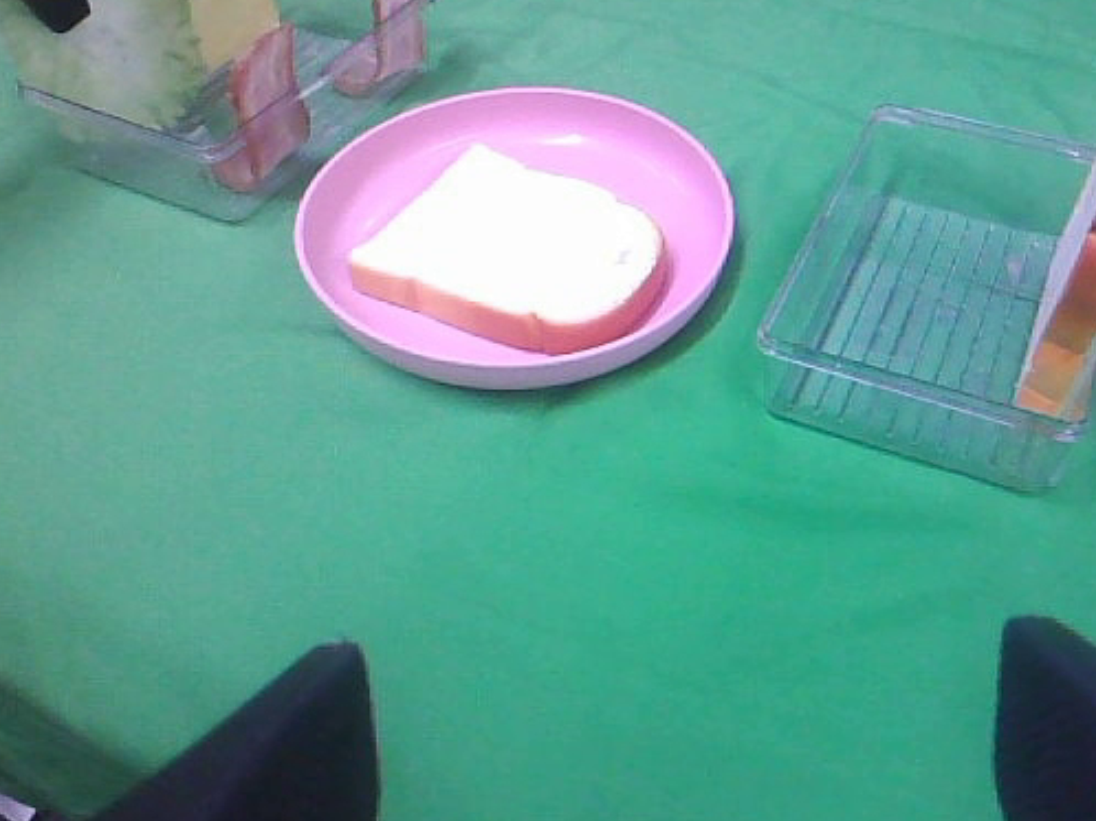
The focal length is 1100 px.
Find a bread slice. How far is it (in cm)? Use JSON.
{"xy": [524, 256], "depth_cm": 50.3}
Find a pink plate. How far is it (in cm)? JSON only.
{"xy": [612, 141], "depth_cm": 58.8}
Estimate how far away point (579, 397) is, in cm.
48.2
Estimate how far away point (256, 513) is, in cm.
44.1
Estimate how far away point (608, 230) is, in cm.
51.7
